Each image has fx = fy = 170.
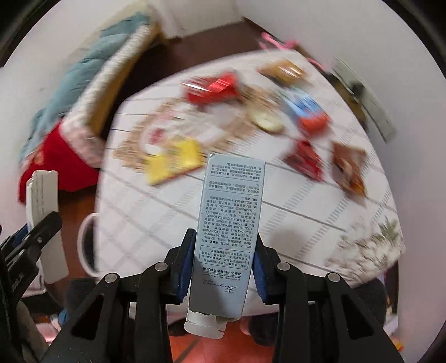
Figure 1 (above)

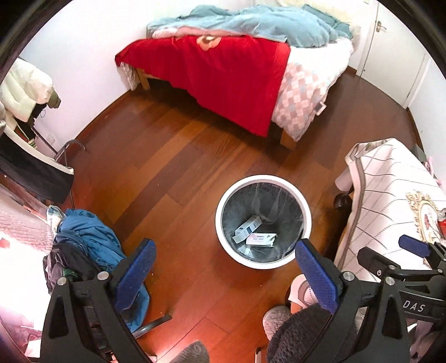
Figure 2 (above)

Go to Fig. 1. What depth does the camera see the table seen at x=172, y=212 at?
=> 25.5 centimetres
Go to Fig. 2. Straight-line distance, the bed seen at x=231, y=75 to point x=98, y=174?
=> 94.3 centimetres
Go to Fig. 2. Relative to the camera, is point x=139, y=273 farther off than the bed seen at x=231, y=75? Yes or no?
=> No
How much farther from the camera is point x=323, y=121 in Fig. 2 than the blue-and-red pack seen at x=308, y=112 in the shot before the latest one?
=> 71.8 centimetres
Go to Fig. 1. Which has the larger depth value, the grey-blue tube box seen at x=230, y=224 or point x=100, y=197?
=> Point x=100, y=197
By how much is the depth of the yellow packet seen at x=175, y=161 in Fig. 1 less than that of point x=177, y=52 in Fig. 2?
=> 38.9 centimetres
